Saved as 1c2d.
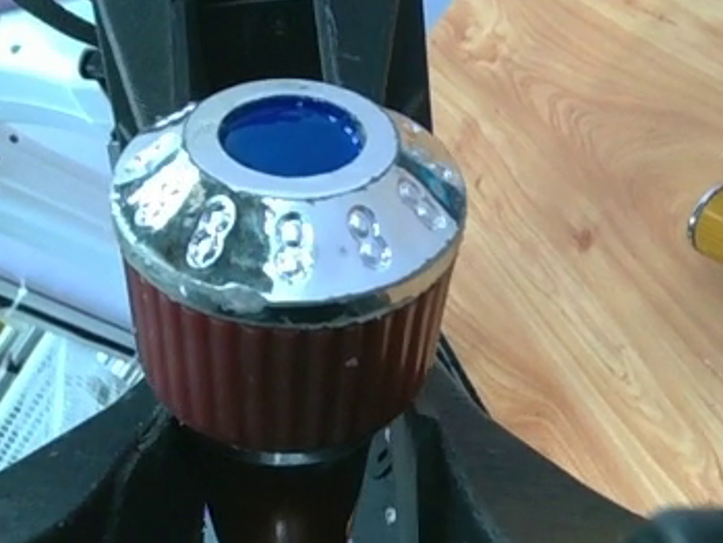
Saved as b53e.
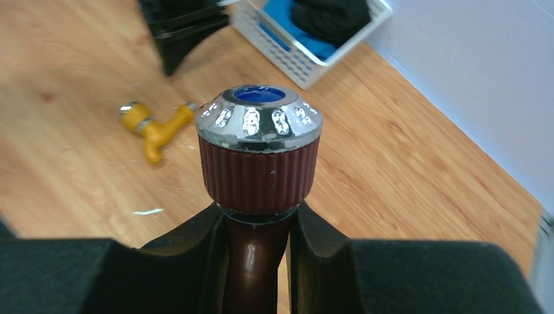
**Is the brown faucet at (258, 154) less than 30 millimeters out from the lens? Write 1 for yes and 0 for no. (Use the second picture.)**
0

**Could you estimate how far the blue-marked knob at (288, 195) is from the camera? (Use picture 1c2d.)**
81 millimeters

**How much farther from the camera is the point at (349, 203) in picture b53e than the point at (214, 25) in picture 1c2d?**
257 millimeters

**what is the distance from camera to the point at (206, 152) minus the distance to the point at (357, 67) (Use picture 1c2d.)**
-87 millimeters

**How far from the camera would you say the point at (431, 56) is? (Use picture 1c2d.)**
795 millimeters

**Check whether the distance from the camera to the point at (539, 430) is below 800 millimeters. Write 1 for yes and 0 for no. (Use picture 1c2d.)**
1

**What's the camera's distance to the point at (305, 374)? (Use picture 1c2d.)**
86 millimeters

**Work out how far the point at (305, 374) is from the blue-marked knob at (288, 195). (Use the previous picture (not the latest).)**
18 millimeters

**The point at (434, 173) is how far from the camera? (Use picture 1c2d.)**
88 millimeters

